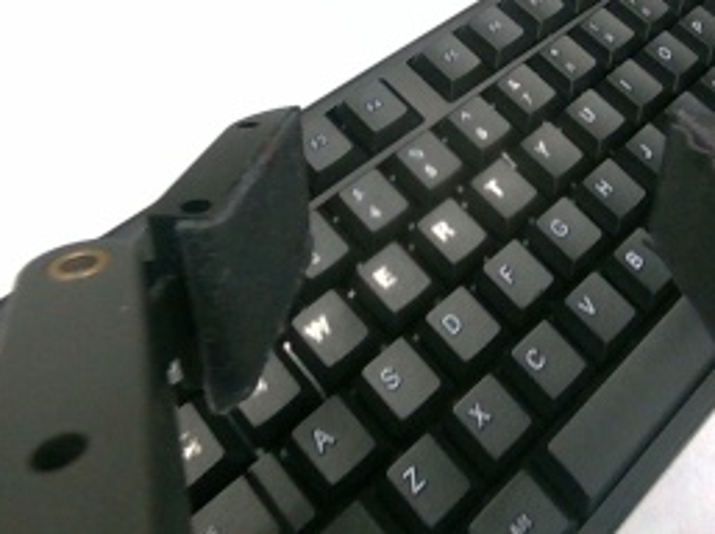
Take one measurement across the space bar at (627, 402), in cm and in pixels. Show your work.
Physical span ≈ 1.6 cm
Edges: (604, 383), (659, 430)
Span in the image = sqrt((659 - 604)^2 + (430 - 383)^2) = 72 px
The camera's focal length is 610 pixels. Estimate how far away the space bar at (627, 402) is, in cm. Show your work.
Distance = focal length * physical span / span in the image = 610 * 1.6 / 72 = 13.6 cm
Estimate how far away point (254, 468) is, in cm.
12.3
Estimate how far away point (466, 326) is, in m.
0.140
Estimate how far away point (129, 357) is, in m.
0.062
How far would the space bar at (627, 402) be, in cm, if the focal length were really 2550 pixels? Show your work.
Distance = focal length * physical span / span in the image = 2550 * 1.6 / 72 = 56.7 cm
